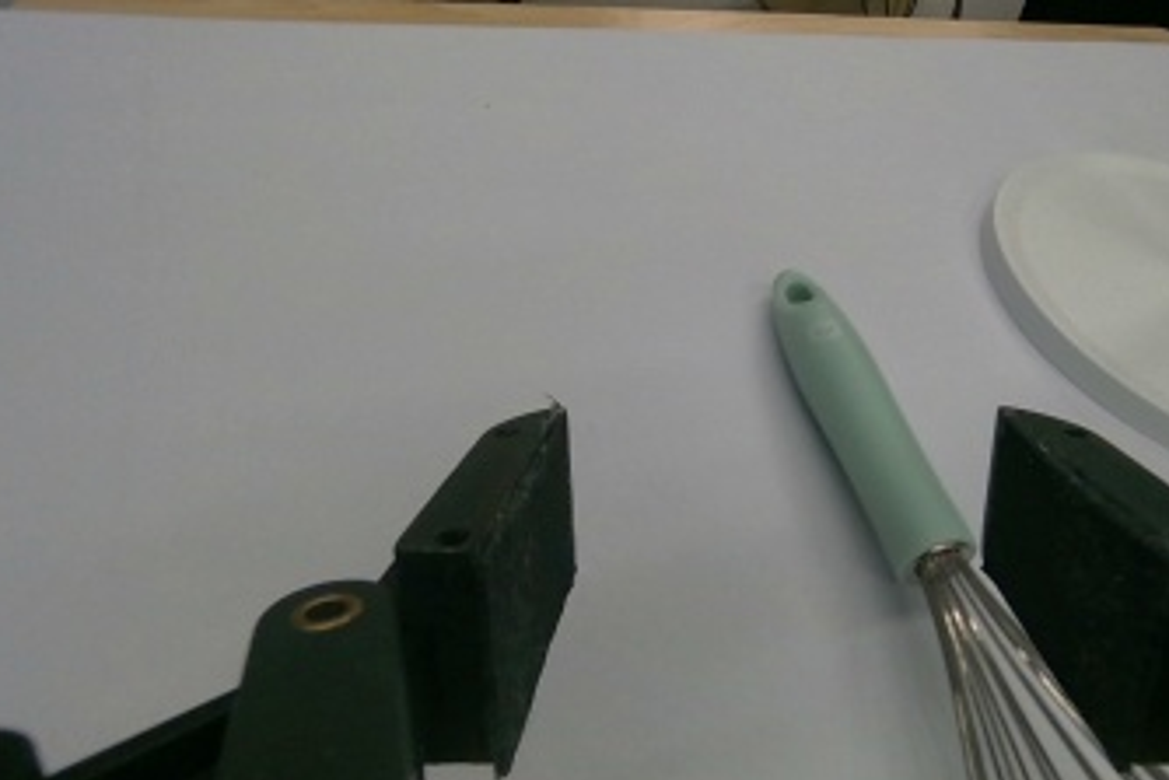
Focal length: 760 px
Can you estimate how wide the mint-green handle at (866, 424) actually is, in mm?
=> Around 23 mm.
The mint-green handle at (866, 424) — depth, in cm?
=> Around 21.7 cm.
